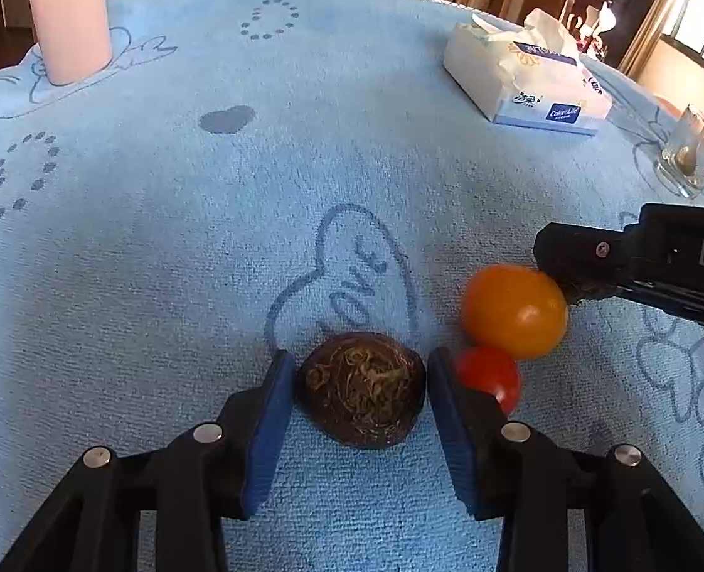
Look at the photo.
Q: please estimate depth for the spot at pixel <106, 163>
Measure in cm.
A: about 16.2 cm
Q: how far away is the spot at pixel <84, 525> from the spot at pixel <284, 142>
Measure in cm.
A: about 18.7 cm
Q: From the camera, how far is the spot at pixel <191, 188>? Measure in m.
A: about 0.164 m
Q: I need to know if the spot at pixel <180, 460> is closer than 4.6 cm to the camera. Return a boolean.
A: false
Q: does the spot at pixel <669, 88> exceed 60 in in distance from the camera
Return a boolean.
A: true
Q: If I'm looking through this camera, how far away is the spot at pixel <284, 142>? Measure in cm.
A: about 19.1 cm
